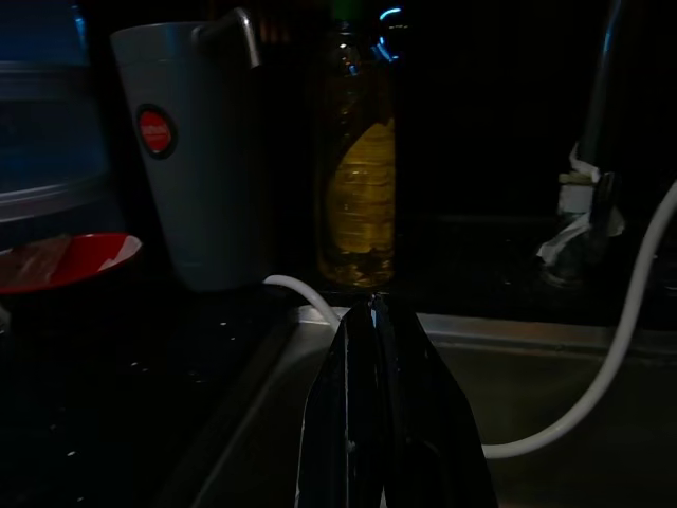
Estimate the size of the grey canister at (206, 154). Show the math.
True size ≈ 23.7 cm
Endpoints: (179, 24), (235, 285)
Apparent size = √((235 - 179)² + (285 - 24)²) = 267 px
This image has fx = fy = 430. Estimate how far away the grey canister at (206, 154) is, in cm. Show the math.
Depth = focal length · true size / apparent size = 430 · 23.7 / 267 = 38.2 cm
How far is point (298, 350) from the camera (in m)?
0.399
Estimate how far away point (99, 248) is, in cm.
42.4
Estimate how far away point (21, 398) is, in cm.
29.4
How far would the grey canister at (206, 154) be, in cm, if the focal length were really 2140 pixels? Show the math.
Depth = focal length · true size / apparent size = 2140 · 23.7 / 267 = 190.0 cm
